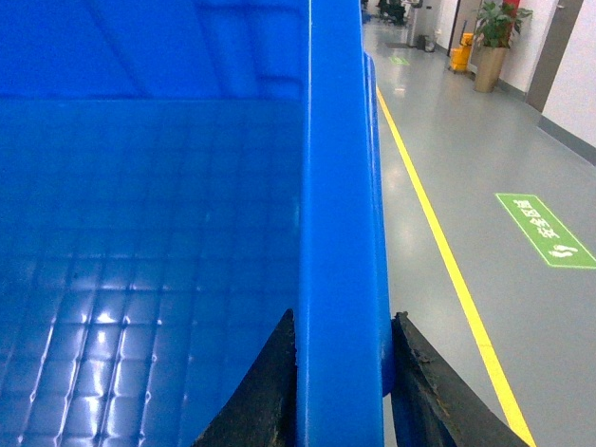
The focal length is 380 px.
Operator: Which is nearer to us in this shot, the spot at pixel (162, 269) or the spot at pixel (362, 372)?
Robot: the spot at pixel (362, 372)
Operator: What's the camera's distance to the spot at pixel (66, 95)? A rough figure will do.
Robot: about 306 millimetres
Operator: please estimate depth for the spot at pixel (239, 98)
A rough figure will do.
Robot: about 286 millimetres
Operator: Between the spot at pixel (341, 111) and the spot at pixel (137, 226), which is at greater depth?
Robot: the spot at pixel (137, 226)
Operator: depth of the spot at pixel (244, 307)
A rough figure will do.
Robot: about 233 millimetres
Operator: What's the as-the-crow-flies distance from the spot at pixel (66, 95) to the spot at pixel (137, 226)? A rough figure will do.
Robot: about 143 millimetres
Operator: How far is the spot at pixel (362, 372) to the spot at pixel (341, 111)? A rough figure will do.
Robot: about 60 millimetres
